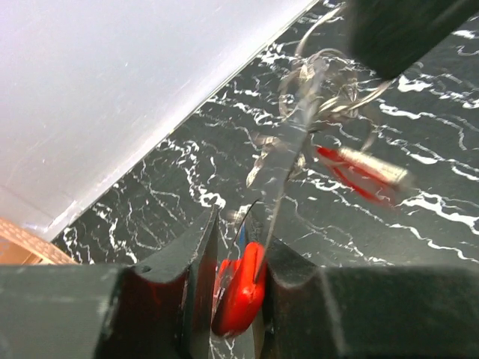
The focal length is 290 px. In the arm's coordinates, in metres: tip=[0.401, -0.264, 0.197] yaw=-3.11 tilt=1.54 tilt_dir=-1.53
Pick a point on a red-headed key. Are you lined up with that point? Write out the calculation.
Red-headed key: at (240, 304)
Where the gripper would land if lowered vertically: (293, 312)
Gap right in the picture ≈ 0.018 m, ignoring height (the point only appears left of the landing spot because of the viewpoint)
Gap up in the picture ≈ -0.054 m, ignoring height (the point only appears above the landing spot because of the viewpoint)
Picture right, in the arm's axes = (cos(yaw), sin(yaw)) = (cos(-3.11), sin(-3.11)) = (-1.000, -0.032)
Picture up, in the arm's axes = (-sin(yaw), cos(yaw)) = (0.032, -1.000)
Move = gap right × picture right + gap up × picture up = 0.018 × (-1.000, -0.032) + (-0.054) × (0.032, -1.000) = (-0.020, 0.053) m
New position = tip + move = (0.401, -0.264) + (-0.020, 0.053) = (0.381, -0.211) m
Length of the move = √((-0.020)² + 0.053²) = 0.057 m
Lined up (within 0.02 m)? 0.057 ≥ 0.02, so no
